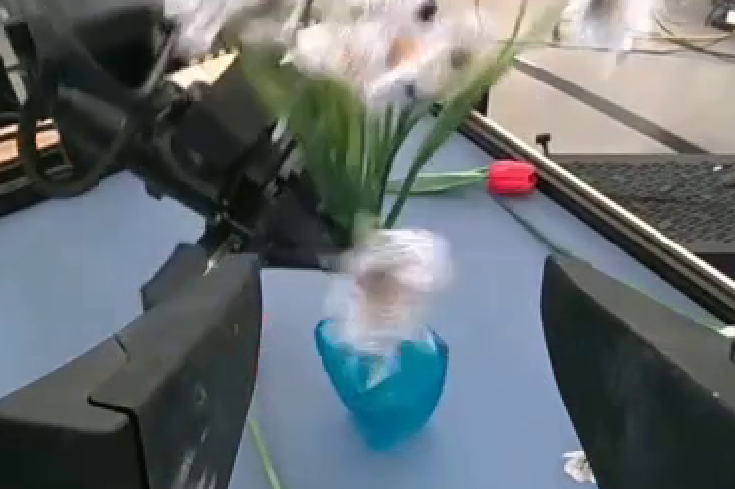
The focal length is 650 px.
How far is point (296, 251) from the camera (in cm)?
33.3
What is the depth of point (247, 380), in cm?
9.3
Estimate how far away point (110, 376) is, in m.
0.06
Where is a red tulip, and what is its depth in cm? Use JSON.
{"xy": [511, 173], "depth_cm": 63.9}
